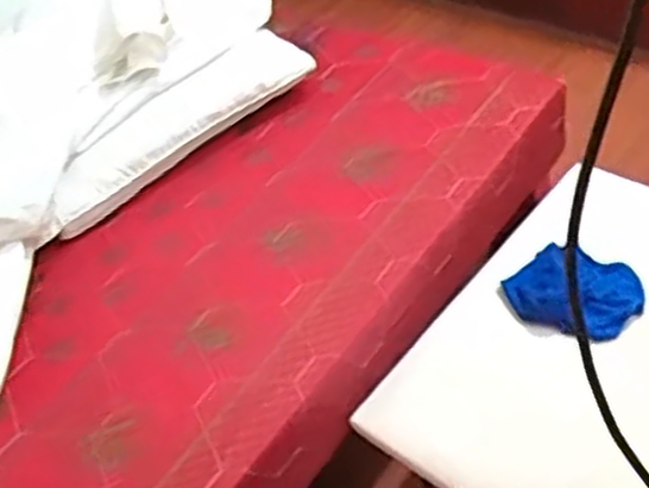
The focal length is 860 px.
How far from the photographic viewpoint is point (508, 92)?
1.160 meters

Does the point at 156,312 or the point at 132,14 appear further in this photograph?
the point at 132,14

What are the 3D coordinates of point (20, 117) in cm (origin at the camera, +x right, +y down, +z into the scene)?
(-37.0, -15.4, 103.9)

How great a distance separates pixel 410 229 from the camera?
102.0 cm

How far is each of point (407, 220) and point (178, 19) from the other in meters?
0.416

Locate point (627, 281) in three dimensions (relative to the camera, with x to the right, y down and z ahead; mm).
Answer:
(340, 42, 975)

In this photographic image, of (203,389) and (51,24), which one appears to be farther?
(51,24)

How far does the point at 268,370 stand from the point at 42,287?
0.321m

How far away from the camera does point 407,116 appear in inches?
46.01

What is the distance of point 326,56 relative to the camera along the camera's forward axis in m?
1.255

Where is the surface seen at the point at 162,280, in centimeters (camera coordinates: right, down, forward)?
(-19.5, 4.3, 103.8)

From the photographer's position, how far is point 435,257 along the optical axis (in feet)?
3.372

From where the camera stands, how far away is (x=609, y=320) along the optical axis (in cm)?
96.5

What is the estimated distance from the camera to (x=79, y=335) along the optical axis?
39.11 inches

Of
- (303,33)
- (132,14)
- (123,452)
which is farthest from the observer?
(303,33)

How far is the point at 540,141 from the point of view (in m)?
1.164

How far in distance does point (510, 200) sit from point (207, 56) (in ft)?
1.469

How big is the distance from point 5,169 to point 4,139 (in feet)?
0.116

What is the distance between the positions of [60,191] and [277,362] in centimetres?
36.1

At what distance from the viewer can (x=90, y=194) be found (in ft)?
3.506

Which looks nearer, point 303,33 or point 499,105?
point 499,105

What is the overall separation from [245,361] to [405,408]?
0.183m

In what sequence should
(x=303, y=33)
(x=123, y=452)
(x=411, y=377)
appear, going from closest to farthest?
(x=123, y=452) < (x=411, y=377) < (x=303, y=33)
